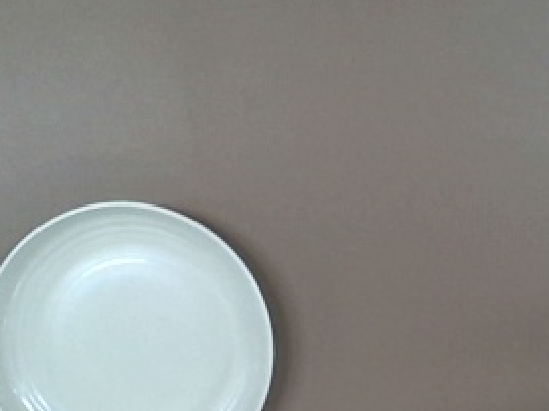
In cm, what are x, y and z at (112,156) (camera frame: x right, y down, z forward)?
(-10.8, -3.1, 54.2)

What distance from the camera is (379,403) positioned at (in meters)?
0.534

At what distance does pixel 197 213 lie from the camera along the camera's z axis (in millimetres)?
539

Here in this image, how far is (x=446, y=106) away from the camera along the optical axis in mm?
524

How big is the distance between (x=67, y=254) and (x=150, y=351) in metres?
0.087

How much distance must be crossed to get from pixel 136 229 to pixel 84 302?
6.4cm

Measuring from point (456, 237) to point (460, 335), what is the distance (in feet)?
0.220

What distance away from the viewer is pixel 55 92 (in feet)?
1.781

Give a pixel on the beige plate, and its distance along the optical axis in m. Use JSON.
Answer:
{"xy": [130, 343], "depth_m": 0.542}

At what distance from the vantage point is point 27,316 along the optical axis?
21.31 inches

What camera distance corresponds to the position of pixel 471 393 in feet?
1.737

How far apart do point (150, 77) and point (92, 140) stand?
5.8 centimetres

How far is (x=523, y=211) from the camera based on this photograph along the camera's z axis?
523 mm

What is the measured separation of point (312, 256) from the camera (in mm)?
534

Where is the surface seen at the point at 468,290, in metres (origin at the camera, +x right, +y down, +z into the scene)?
(0.133, 0.058, 0.527)
